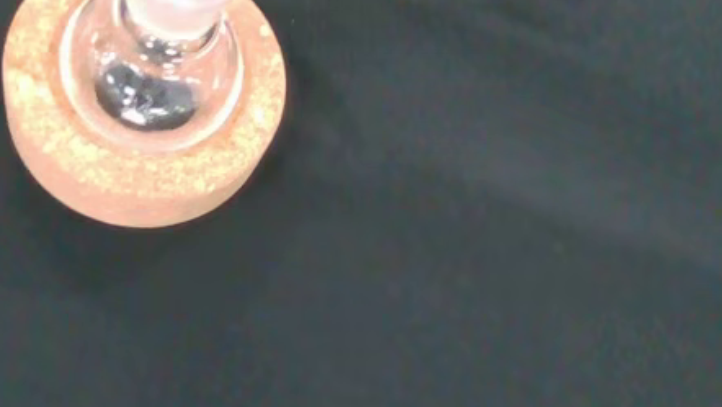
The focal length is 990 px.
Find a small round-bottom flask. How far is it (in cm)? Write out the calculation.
Position in the image: (151, 64)
Edge pixels: (64, 31), (232, 31)
Apparent size = 232 − 64 = 168 px
Actual size ≈ 4.5 cm
Distance from the camera = focal length × actual size ÷ apparent size = 990 × 4.5 ÷ 168 = 26.5 cm
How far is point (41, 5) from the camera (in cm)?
28.1
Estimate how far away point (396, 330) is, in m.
0.316
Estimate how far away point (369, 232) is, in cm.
32.3
